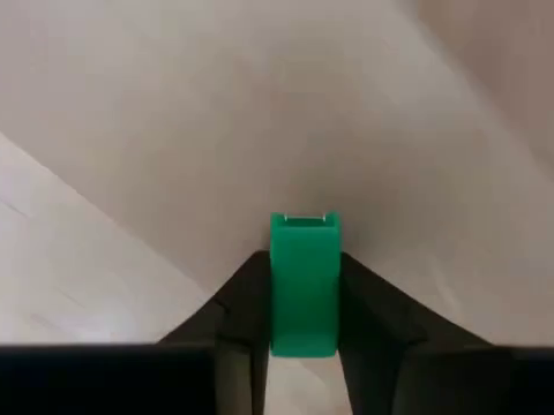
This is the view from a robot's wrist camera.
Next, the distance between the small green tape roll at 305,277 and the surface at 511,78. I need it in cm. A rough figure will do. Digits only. 7
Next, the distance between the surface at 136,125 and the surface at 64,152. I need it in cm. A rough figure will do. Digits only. 2
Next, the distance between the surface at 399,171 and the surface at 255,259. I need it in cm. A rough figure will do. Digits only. 4
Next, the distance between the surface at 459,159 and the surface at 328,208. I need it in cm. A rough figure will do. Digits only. 3
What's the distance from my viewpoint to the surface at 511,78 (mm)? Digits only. 88
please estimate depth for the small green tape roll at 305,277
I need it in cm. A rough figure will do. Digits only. 9
